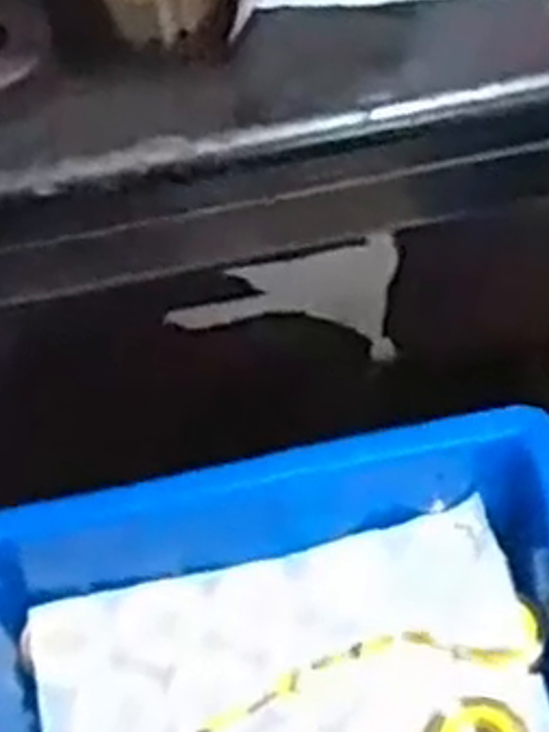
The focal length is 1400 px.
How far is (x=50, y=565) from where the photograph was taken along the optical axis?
63.1 centimetres

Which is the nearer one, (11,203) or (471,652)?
(11,203)

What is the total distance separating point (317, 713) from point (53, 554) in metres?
0.141

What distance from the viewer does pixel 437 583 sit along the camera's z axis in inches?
23.60

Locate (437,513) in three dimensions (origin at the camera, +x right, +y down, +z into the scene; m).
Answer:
(0.072, 0.065, 0.614)

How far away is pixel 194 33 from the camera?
1.455 feet

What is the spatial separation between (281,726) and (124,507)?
0.381 feet

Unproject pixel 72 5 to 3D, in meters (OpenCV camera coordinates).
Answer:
(-0.059, -0.105, 0.435)

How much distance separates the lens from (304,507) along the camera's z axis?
0.619m

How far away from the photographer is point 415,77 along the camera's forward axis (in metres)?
0.446

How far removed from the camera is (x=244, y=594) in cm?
61.9

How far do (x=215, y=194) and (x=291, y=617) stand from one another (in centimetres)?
23.3

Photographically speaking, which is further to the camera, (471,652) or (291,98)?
(471,652)

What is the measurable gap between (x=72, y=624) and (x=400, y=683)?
14.7cm

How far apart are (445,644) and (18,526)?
0.616 ft

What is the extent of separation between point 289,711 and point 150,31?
0.951 feet

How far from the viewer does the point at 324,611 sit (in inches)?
24.01

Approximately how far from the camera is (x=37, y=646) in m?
0.612

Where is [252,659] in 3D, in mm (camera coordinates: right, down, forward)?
(-10, 127, 602)

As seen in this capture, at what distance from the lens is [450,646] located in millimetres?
591
